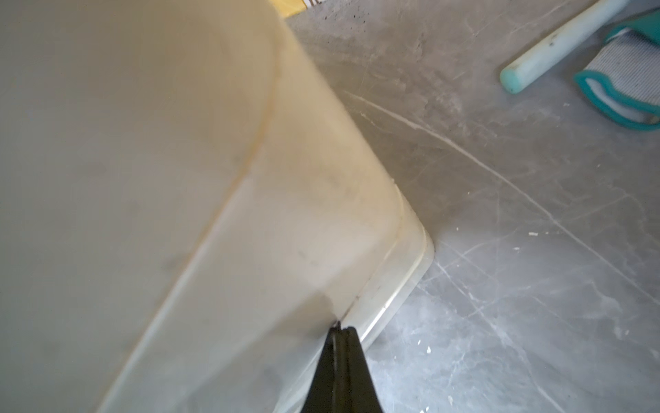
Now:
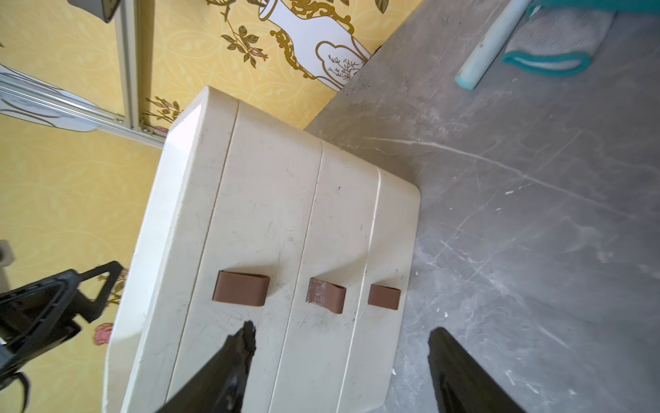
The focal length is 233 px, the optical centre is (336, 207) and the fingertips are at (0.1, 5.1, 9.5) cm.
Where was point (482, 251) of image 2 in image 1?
[488, 290]
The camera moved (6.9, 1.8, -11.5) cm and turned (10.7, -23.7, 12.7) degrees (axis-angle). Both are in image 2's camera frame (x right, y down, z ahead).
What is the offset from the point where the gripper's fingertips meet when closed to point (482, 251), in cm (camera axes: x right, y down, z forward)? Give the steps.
Same point in image 1: (488, 290)
Lens distortion: small
Without the rotation = (488, 290) rotated by (-10.7, 23.7, -12.7) degrees = (766, 334)
Parallax in x = 766 - 482 = 284 px
Pixels from centre = 766 - 336 = 430 px
Depth = (focal length × move right - pixels from centre × move ahead) / parallax = (233 × 6.9 - 430 × (-11.5)) / 284 = (1607.7 - (-4945)) / 284 = 6552.7 / 284 = 23.1 cm
Right of the camera ≈ 14.5 cm
Down from the camera ≈ 4.0 cm
From the fingertips = (right, down, depth) - fingertips = (14.5, 4.0, 23.1) - (0.1, 5.1, 9.5) = (14.4, -1.1, 13.6) cm
Would closing now pinch that exact spot? no
